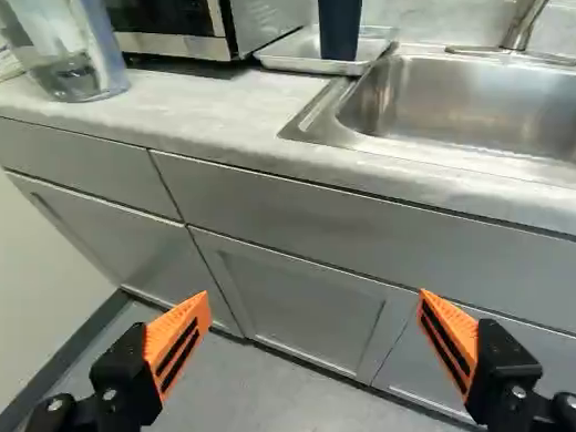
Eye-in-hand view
how far away is the cup at pixel (341, 10) from the camera in this shot
Give it in meters.
0.486 m
Which one is more distant from the lens: the worktop at pixel (212, 116) or the spot at pixel (236, 351)?
the spot at pixel (236, 351)
Of the two, the spot at pixel (28, 86) and the spot at pixel (198, 390), which is closest to the camera?
the spot at pixel (28, 86)
